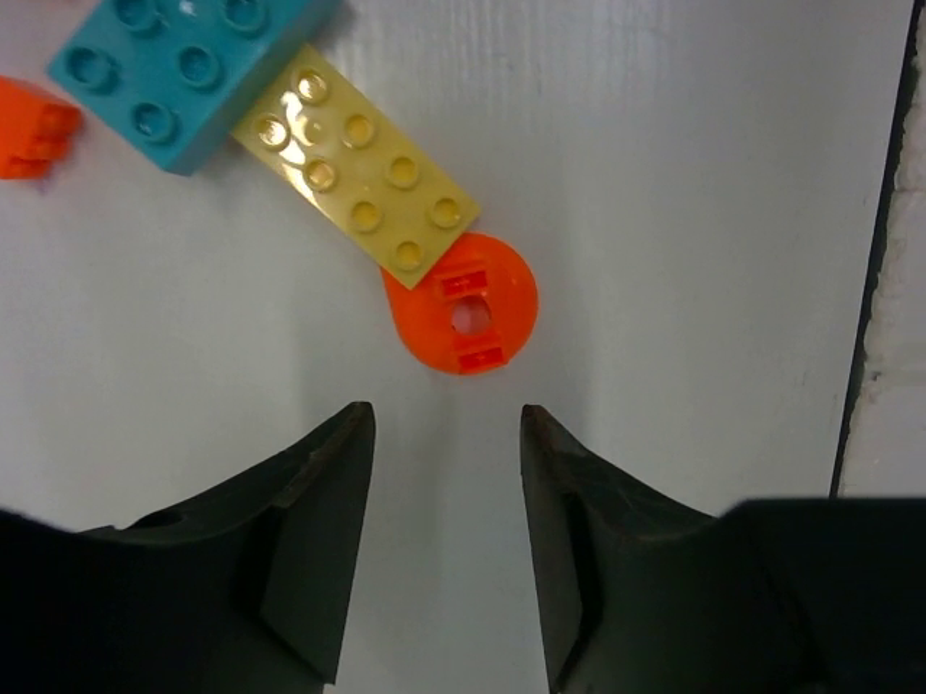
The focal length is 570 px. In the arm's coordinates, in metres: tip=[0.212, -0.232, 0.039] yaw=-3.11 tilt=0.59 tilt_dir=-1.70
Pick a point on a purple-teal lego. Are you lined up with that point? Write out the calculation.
Purple-teal lego: pixel (171, 71)
Going straight down, the gripper lands at: (437, 370)
Gap right in the image: about -0.059 m
Gap up in the image: about 0.084 m
Image right, in the arm's axes = (cos(yaw), sin(yaw)) = (cos(-3.11), sin(-3.11)) = (-1.000, -0.032)
Image up, in the arm's axes = (-sin(yaw), cos(yaw)) = (0.032, -1.000)
Move = gap right * image right + gap up * image up = -0.059 * (-1.000, -0.032) + 0.084 * (0.032, -1.000) = (0.062, -0.082) m
New position = tip + move = (0.212, -0.232) + (0.062, -0.082) = (0.274, -0.314) m
Length of the move = sqrt(0.062^2 + (-0.082)^2) = 0.103 m
Lined up (within 0.02 m)? 0.103 >= 0.02, so no
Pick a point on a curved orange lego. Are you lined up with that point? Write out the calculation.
Curved orange lego: pixel (468, 317)
Going straight down, the gripper lands at: (437, 370)
Gap right in the image: about 0.010 m
Gap up in the image: about 0.019 m
Image right, in the arm's axes = (cos(yaw), sin(yaw)) = (cos(-3.11), sin(-3.11)) = (-1.000, -0.032)
Image up, in the arm's axes = (-sin(yaw), cos(yaw)) = (0.032, -1.000)
Move = gap right * image right + gap up * image up = 0.010 * (-1.000, -0.032) + 0.019 * (0.032, -1.000) = (-0.009, -0.019) m
New position = tip + move = (0.212, -0.232) + (-0.009, -0.019) = (0.203, -0.251) m
Length of the move = sqrt((-0.009)^2 + (-0.019)^2) = 0.021 m
Lined up (within 0.02 m)? 0.021 >= 0.02, so no
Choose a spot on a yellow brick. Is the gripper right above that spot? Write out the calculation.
Yellow brick: pixel (313, 129)
Going straight down, the gripper lands at: (437, 370)
Gap right in the image: about -0.033 m
Gap up in the image: about 0.073 m
Image right, in the arm's axes = (cos(yaw), sin(yaw)) = (cos(-3.11), sin(-3.11)) = (-1.000, -0.032)
Image up, in the arm's axes = (-sin(yaw), cos(yaw)) = (0.032, -1.000)
Move = gap right * image right + gap up * image up = -0.033 * (-1.000, -0.032) + 0.073 * (0.032, -1.000) = (0.035, -0.072) m
New position = tip + move = (0.212, -0.232) + (0.035, -0.072) = (0.247, -0.304) m
Length of the move = sqrt(0.035^2 + (-0.072)^2) = 0.080 m
Lined up (within 0.02 m)? 0.080 >= 0.02, so no
